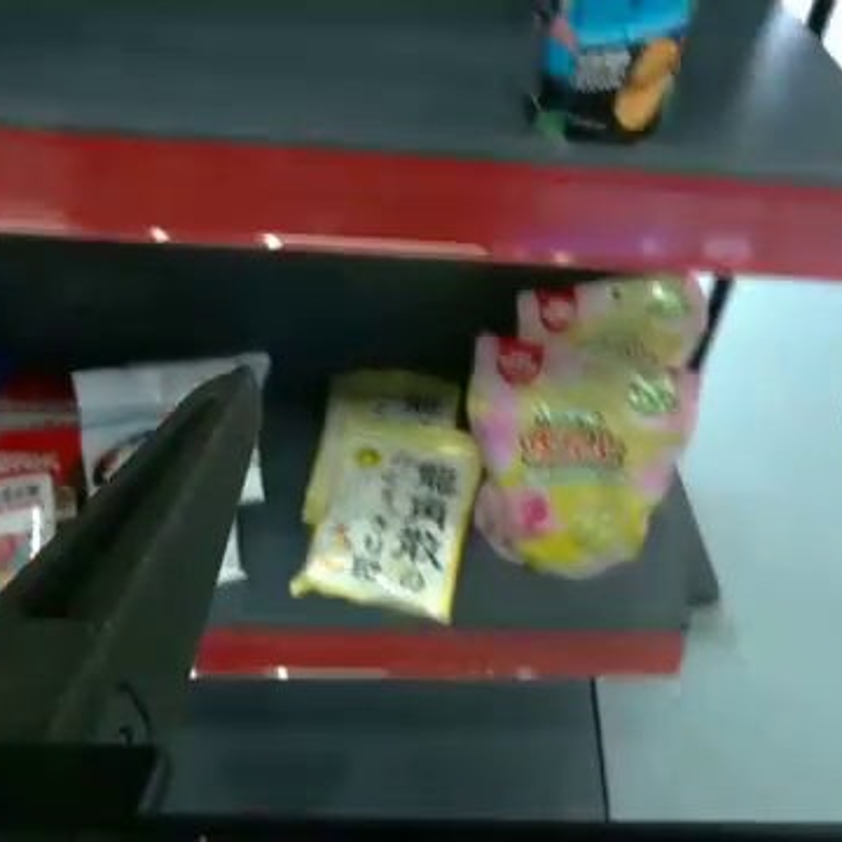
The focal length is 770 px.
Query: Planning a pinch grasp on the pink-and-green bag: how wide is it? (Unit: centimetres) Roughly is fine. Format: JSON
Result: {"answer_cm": 16}
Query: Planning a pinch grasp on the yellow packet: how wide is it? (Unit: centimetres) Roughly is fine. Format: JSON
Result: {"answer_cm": 12}
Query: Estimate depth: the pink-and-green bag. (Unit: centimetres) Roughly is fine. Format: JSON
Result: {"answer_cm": 59}
